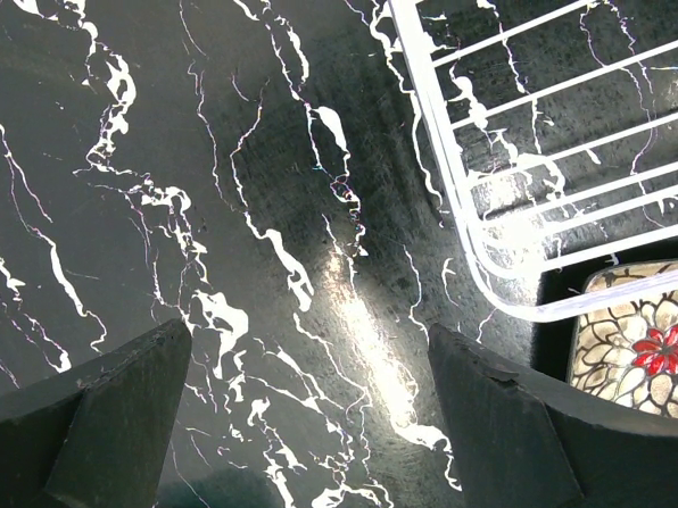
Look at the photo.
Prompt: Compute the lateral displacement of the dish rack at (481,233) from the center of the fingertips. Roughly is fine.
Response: Right by 9 centimeters

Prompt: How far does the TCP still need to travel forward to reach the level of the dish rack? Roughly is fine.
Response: 9 centimeters

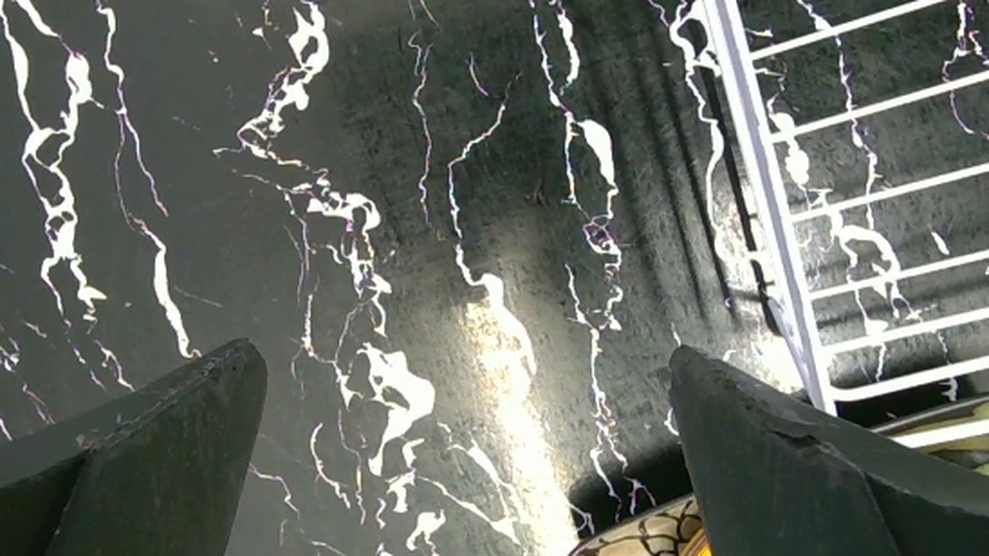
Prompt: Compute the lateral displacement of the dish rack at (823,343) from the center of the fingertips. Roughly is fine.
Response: Right by 14 centimeters

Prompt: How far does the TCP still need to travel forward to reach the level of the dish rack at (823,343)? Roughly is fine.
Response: 7 centimeters

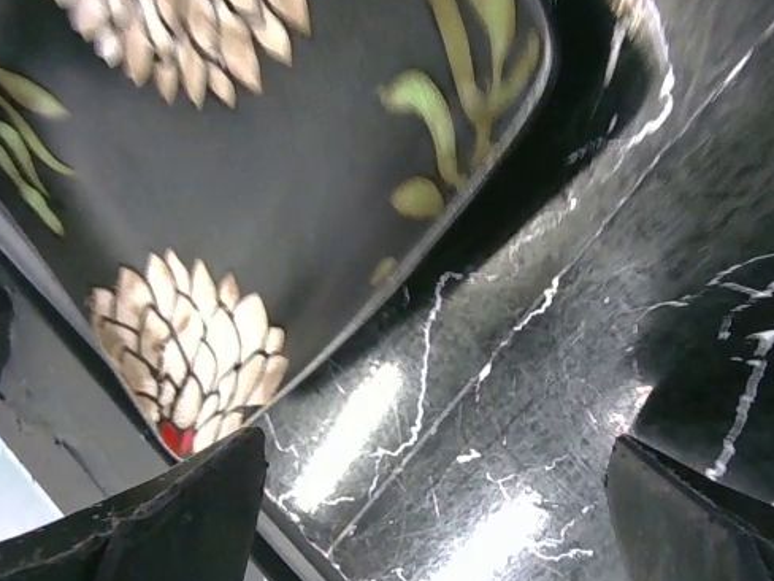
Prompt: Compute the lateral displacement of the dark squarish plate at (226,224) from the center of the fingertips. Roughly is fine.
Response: Left by 7 centimeters

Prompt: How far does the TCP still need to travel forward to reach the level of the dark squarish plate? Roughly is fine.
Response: 9 centimeters

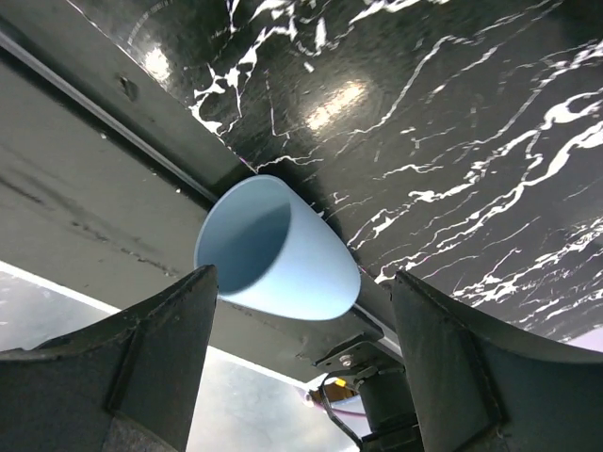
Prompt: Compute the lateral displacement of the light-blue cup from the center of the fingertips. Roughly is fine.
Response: Left by 1 centimeter

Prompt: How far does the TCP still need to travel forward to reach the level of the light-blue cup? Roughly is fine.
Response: 3 centimeters

